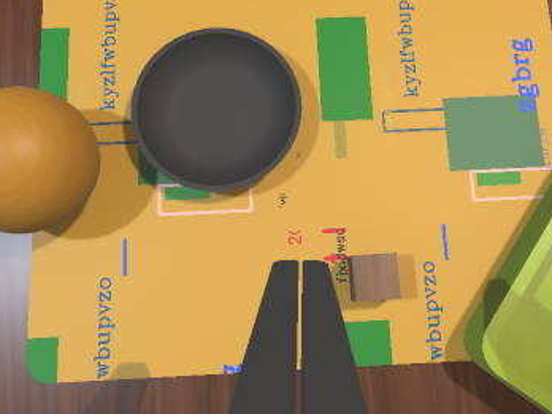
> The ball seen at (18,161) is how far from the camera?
about 227 millimeters
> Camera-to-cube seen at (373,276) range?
about 260 millimeters
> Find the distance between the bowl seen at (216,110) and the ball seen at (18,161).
about 100 millimeters
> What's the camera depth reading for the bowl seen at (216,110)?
about 289 millimeters
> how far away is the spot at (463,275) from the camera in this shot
about 280 millimeters
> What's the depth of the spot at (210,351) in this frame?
about 279 millimeters
